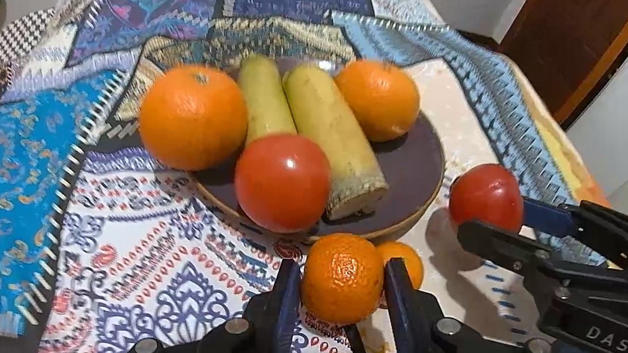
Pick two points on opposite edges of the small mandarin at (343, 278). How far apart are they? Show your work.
Real size ≈ 3.6 cm
Edge pixels: (336, 325), (350, 234)
Size in the image = √((350 - 336)² + (325 - 234)²) = 92 px
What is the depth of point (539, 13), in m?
1.550
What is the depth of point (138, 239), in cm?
14.6
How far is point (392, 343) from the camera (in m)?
0.147
